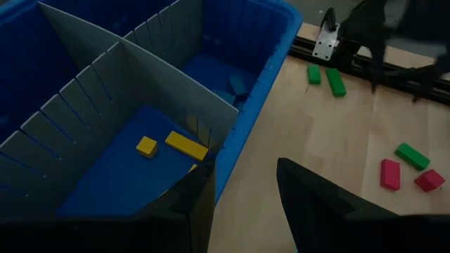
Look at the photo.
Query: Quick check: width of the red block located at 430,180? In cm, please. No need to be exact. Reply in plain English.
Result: The breadth of the red block located at 430,180 is about 4cm.
